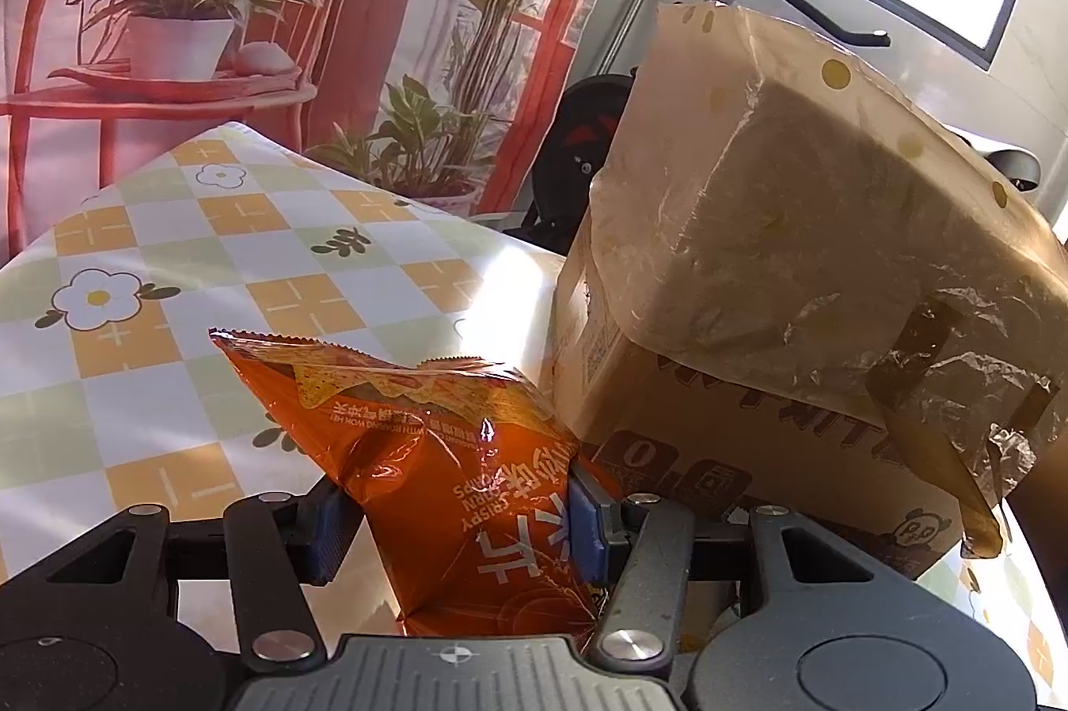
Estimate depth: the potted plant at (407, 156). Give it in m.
0.942 metres
